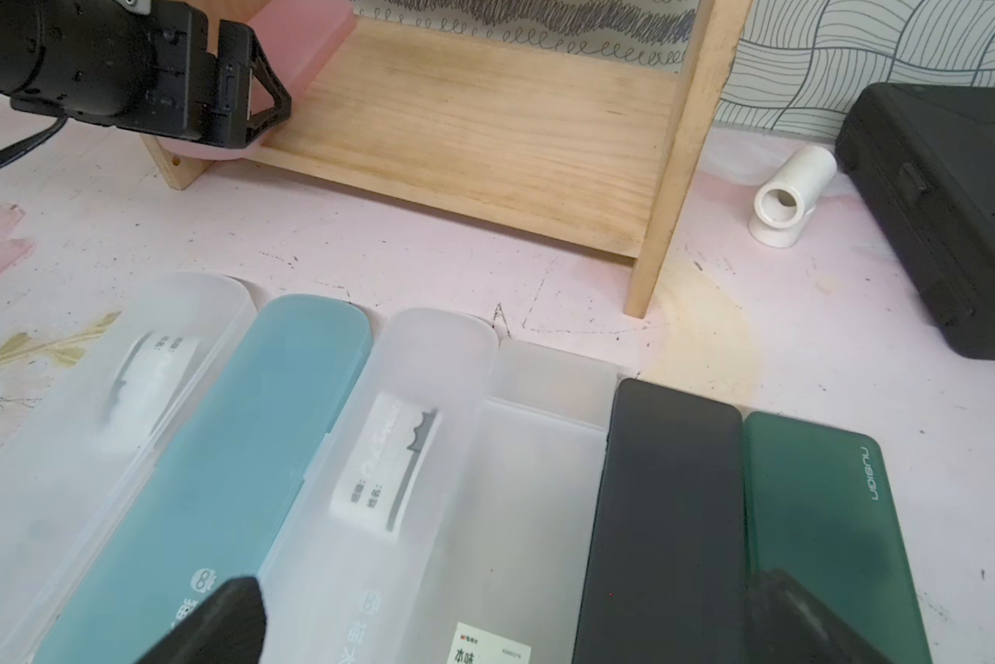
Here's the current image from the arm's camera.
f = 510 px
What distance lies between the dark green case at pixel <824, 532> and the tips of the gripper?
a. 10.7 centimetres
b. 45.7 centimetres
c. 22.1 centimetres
c

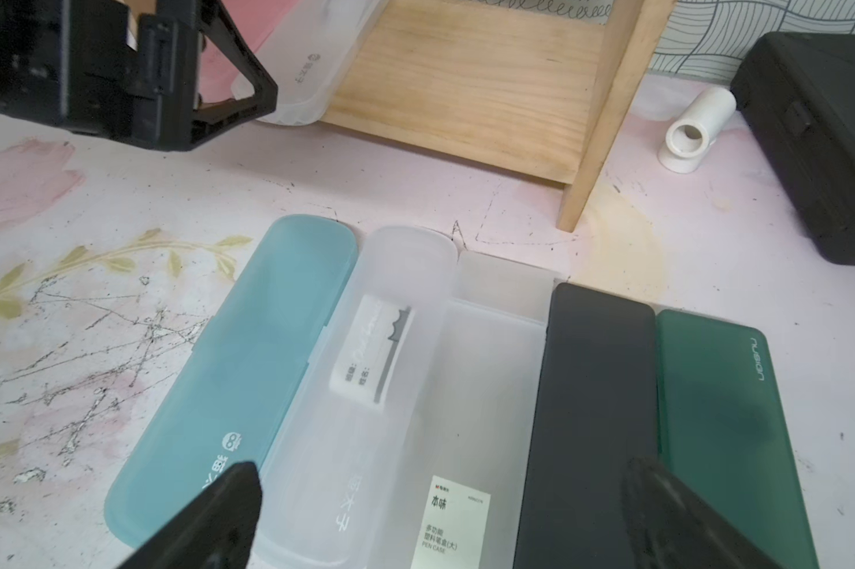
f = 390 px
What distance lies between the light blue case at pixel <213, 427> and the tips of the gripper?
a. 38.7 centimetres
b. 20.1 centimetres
b

